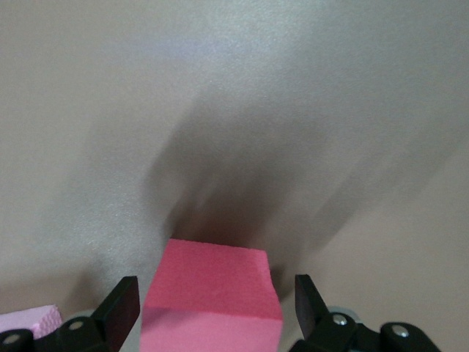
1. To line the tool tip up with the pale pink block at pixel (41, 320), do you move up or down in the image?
down
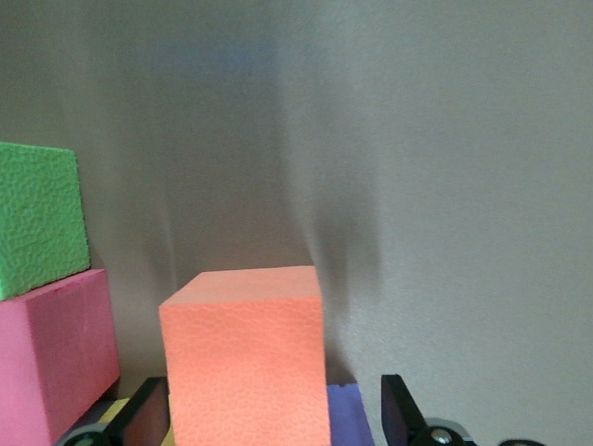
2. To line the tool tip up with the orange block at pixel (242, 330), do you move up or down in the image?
up
